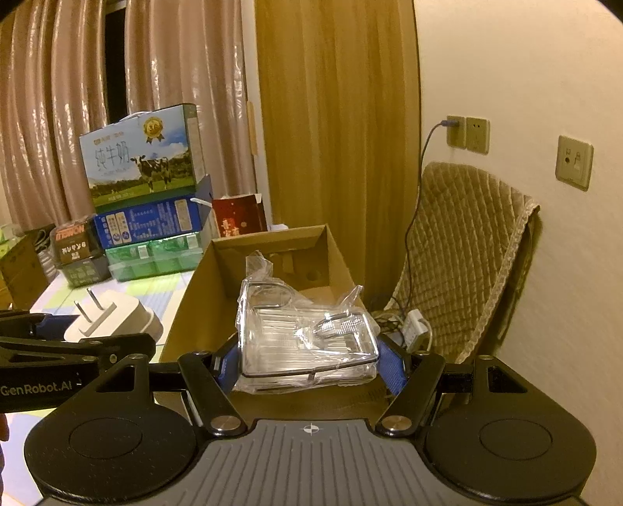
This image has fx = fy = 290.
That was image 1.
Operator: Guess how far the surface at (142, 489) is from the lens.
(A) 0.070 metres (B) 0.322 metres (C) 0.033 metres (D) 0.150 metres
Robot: (C)
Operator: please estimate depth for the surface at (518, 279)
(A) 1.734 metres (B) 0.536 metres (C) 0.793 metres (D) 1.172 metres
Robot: (B)
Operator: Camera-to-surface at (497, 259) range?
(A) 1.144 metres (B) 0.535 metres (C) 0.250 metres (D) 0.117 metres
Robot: (B)
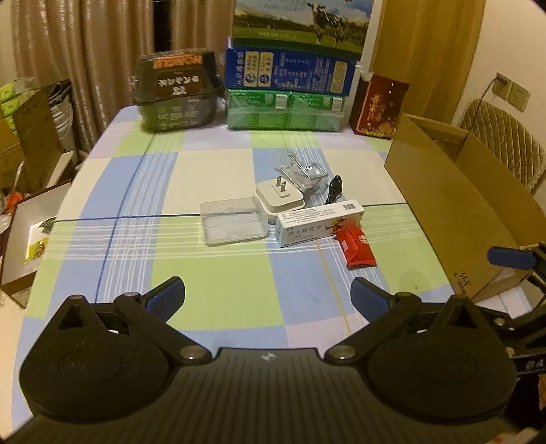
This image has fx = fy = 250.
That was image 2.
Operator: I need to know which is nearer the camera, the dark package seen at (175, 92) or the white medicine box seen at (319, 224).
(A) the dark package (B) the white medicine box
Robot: (B)
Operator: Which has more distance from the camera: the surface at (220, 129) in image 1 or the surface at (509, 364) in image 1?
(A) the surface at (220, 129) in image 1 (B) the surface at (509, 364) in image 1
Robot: (A)
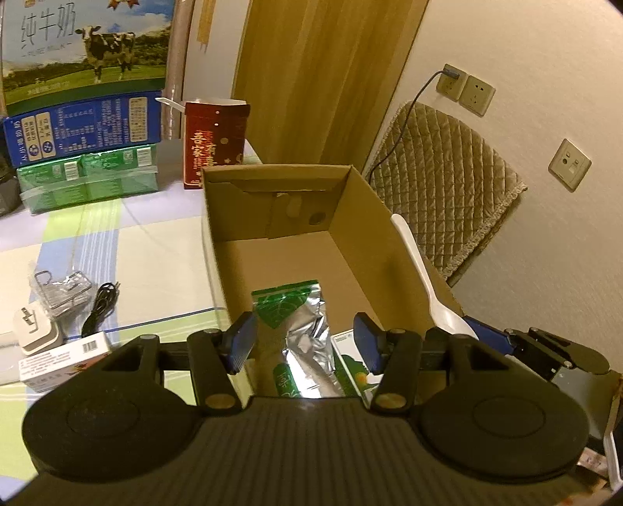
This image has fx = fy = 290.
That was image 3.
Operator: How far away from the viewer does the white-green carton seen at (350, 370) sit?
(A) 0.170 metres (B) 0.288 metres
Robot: (B)
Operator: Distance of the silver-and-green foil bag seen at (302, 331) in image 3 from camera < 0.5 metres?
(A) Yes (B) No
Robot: (A)
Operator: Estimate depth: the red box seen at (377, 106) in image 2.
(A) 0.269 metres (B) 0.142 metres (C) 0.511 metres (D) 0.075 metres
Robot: (C)
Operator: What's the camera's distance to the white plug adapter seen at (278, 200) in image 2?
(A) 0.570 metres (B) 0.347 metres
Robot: (B)
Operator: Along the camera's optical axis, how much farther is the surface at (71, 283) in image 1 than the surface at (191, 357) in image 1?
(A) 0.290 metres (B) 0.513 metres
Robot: (B)
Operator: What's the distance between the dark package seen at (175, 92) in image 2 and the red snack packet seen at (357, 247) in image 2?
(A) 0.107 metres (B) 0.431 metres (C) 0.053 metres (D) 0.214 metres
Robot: (B)
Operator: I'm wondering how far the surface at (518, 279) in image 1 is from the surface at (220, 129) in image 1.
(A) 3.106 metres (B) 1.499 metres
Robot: (B)
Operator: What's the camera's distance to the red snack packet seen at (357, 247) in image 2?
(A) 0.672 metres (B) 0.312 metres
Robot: (B)
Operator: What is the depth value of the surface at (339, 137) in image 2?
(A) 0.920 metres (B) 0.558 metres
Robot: (B)
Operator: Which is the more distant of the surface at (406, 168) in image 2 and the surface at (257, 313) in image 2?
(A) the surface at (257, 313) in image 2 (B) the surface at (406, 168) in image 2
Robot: (B)
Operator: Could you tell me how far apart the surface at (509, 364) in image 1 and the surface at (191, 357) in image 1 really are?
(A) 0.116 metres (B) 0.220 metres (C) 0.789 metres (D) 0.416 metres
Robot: (C)
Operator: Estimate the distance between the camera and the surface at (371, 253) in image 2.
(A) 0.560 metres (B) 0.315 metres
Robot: (B)
